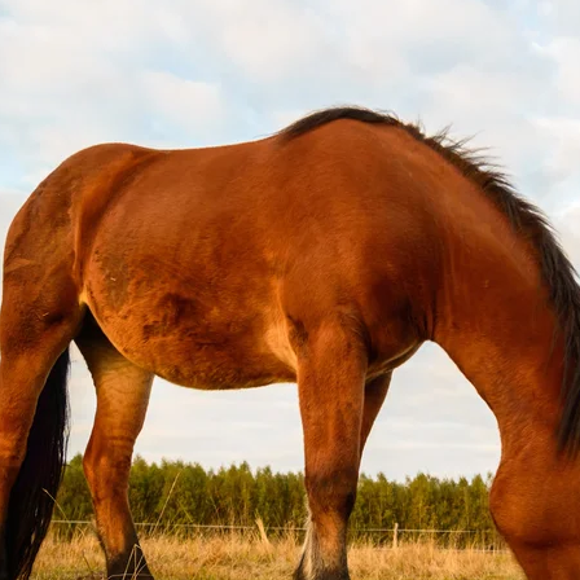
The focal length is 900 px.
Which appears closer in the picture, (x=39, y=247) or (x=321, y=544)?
(x=321, y=544)

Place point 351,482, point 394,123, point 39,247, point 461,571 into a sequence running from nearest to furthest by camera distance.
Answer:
1. point 351,482
2. point 394,123
3. point 39,247
4. point 461,571

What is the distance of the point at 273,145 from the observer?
563 cm

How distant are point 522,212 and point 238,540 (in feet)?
35.6

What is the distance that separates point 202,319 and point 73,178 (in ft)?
6.93

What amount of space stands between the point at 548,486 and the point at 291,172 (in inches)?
89.2

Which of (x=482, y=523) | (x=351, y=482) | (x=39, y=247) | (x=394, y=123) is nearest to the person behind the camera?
(x=351, y=482)

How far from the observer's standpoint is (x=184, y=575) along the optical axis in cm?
979

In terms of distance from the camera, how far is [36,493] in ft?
21.4

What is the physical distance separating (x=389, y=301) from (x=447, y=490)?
66.1ft

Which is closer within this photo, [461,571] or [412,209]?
[412,209]

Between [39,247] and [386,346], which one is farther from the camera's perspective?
[39,247]

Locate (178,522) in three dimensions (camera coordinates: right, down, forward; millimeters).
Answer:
(-2549, 5293, 20484)

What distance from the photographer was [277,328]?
507 cm

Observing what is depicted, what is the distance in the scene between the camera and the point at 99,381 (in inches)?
268

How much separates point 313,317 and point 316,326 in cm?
5

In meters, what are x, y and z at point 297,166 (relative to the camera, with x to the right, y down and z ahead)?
(0.04, -0.73, 5.29)

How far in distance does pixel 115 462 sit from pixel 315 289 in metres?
2.57

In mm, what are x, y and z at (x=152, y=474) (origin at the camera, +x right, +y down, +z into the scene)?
(-3386, 4533, 22117)

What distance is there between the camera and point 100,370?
6.80m

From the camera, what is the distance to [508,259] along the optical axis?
15.9 feet

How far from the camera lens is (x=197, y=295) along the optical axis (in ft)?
17.9

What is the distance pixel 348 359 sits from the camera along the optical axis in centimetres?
452
